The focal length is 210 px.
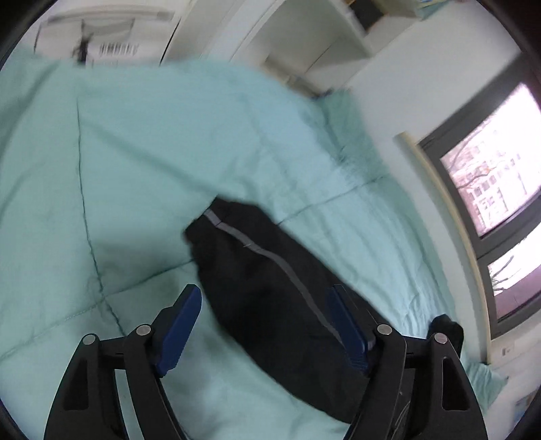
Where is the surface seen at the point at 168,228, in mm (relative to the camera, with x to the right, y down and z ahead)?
(-108, -1, 212)

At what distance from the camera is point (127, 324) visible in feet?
0.473

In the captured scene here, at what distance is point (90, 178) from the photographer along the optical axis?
171mm

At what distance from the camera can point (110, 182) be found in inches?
7.30

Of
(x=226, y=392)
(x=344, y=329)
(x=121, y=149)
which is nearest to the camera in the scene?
(x=344, y=329)

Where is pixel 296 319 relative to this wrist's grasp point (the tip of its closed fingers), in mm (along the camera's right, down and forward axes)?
(33, 64, 84)

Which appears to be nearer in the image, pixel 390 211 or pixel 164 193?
pixel 164 193

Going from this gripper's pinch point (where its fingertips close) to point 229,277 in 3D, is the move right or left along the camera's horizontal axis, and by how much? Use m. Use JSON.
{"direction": "left", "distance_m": 0.040}

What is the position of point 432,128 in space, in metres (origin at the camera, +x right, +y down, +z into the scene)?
(0.659, -0.402, 0.556)

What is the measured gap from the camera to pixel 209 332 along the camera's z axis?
18.2 centimetres

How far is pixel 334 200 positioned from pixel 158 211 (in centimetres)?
37.0

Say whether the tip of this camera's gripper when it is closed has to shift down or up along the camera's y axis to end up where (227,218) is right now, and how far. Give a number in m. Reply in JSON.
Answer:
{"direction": "up", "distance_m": 0.048}

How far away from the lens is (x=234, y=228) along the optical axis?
0.811ft

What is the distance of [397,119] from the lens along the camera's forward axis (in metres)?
0.636

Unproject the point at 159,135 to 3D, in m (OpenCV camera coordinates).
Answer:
(-0.151, -0.133, 0.245)

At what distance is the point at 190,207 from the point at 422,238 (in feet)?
2.719

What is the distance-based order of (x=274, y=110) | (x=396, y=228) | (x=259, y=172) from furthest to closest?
(x=396, y=228) → (x=274, y=110) → (x=259, y=172)

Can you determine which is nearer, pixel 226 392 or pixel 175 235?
pixel 226 392

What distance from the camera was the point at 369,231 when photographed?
0.488 meters

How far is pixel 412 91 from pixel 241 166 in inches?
32.39

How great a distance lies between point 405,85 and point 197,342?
3.368ft

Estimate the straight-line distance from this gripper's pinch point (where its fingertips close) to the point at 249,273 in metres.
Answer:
0.097

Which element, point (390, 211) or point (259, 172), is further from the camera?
point (390, 211)

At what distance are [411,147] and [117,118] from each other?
35.69 inches

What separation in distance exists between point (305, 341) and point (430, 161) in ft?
3.039

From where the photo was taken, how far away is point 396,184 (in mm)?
717

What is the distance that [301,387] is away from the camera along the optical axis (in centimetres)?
18.9
